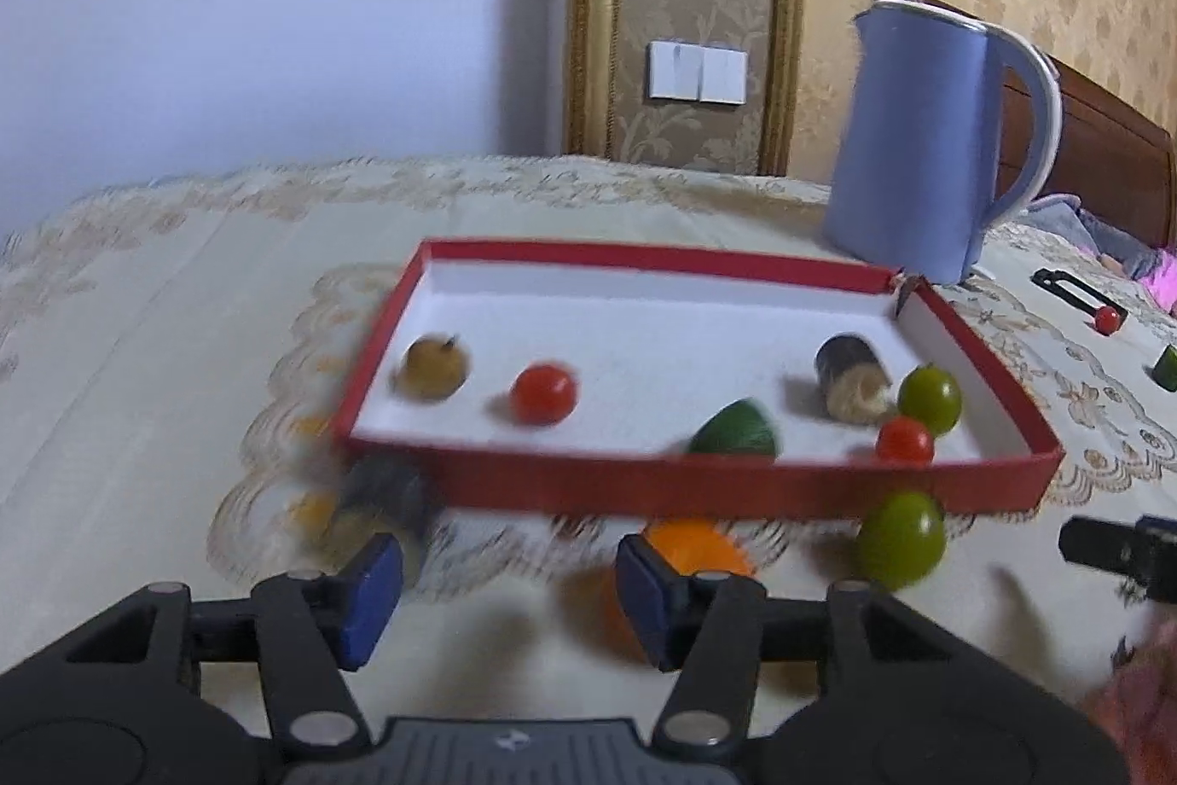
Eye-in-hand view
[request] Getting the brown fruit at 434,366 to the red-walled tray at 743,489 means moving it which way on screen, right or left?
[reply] right
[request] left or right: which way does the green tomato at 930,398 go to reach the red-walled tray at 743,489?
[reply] left
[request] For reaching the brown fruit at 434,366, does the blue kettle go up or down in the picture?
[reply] down
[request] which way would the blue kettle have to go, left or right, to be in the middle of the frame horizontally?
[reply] left
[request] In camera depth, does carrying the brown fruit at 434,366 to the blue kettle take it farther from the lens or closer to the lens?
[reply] farther
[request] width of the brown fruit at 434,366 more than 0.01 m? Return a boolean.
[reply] true
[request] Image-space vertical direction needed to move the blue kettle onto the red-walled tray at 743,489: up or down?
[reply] down
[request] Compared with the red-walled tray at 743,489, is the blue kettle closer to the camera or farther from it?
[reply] farther
